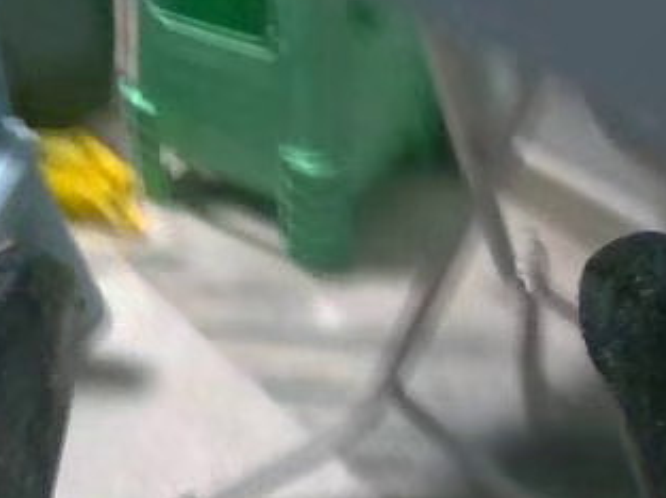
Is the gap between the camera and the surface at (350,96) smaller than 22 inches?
No
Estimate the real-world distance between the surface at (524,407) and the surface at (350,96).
~16.4 inches
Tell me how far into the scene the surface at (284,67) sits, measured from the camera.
~39.7 inches
